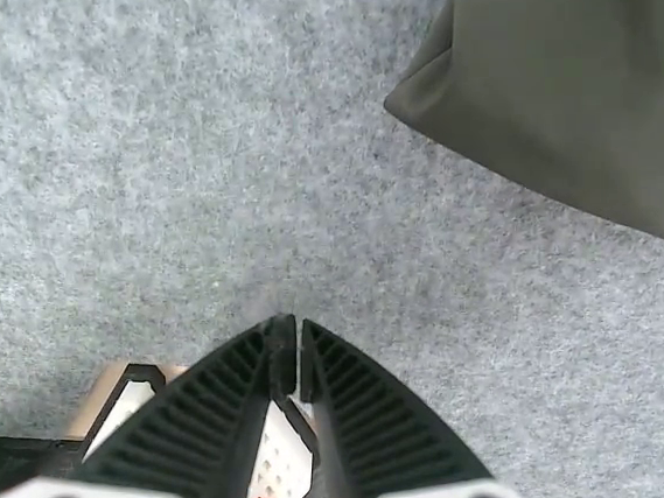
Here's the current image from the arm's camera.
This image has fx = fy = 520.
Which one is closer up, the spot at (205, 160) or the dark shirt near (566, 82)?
the dark shirt near (566, 82)

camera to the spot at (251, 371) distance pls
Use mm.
113 millimetres

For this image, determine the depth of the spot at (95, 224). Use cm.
21.5 centimetres

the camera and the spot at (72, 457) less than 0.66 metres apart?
yes

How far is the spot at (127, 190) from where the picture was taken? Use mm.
208 millimetres

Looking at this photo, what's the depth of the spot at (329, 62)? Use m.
0.186 metres

